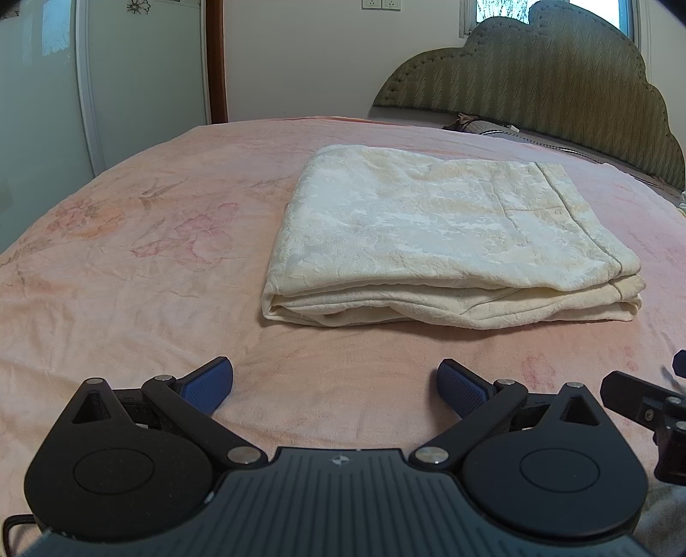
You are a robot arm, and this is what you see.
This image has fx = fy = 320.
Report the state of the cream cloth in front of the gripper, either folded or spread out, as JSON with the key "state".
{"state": "folded"}
Kindly provide the distance between the pink floral bedspread at [128, 279] and the spot at pixel [113, 172]. (in inches)
about 13.7 in
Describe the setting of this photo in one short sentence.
It is a bedroom, with the gripper over a bed that has a padded headboard.
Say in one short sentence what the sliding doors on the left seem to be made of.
They seem to be made of pale, frosted or coated glass.
At what distance from the camera does the pink floral bedspread at [128, 279] appear (inches)?
about 8.2 in
